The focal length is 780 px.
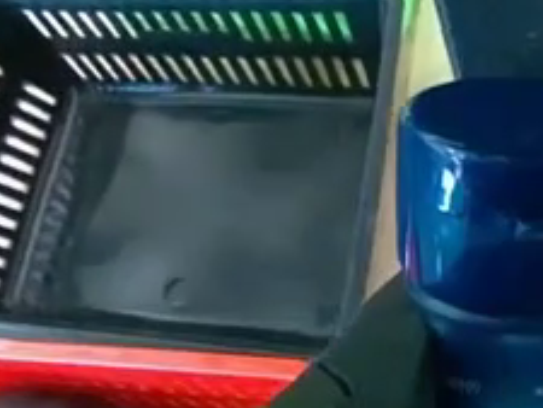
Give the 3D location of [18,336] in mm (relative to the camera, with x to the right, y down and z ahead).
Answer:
(-66, 35, 228)

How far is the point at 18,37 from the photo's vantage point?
0.961ft

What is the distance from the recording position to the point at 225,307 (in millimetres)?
266

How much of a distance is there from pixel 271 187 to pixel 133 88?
0.070 m

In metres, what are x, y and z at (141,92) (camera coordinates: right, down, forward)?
(-0.047, -0.042, 0.306)

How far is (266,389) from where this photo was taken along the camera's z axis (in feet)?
0.658

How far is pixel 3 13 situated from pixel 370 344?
239 mm

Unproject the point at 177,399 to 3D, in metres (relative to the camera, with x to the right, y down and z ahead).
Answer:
(-0.024, 0.053, 0.224)

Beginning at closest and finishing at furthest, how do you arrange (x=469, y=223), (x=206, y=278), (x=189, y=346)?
(x=469, y=223), (x=189, y=346), (x=206, y=278)

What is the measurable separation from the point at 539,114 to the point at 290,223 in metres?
0.191

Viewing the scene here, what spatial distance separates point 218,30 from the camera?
0.261m

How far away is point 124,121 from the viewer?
30.6 centimetres

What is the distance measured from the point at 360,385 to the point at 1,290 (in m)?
0.243

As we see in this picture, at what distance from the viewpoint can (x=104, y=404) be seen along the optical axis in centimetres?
24.2

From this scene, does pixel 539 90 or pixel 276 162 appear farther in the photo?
pixel 276 162

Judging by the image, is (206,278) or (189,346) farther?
(206,278)

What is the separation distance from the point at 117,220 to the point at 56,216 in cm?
2.5

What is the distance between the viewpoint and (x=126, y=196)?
0.295 m

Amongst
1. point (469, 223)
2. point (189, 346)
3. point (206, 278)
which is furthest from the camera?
point (206, 278)

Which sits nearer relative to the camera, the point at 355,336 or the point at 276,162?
the point at 355,336

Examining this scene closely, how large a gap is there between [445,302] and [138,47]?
0.222 meters

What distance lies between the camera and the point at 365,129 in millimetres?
270

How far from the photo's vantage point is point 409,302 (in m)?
0.089
